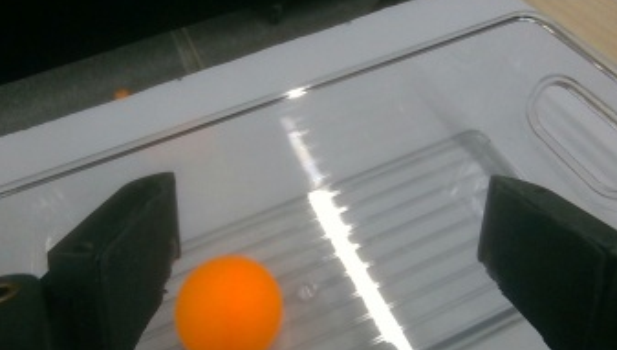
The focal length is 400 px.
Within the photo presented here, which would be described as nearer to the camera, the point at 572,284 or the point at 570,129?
the point at 572,284

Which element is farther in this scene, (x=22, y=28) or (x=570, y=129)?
(x=22, y=28)

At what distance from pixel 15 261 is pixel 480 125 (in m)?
0.251

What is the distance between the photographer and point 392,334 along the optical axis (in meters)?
0.168

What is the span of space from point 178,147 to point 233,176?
4.0 centimetres

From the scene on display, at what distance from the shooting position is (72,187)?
21.0 centimetres

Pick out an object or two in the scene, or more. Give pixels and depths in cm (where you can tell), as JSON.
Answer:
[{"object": "clear plastic tray", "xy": [454, 65]}, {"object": "orange ball", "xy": [229, 310], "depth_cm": 13.9}]

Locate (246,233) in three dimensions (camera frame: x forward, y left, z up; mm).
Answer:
(194, 30, -28)

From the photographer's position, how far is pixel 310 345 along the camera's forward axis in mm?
166

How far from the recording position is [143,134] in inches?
9.14

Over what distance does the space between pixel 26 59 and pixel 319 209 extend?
1.211m

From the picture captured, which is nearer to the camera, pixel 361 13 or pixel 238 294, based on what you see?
pixel 238 294

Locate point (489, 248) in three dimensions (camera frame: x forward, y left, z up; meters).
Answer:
(0.096, -0.043, -0.017)

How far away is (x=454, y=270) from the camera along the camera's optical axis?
0.182 metres

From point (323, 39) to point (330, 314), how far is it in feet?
0.611

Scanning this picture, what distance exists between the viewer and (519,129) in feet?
0.734

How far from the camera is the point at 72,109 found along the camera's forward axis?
1138 mm

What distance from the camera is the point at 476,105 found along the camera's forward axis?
0.768ft
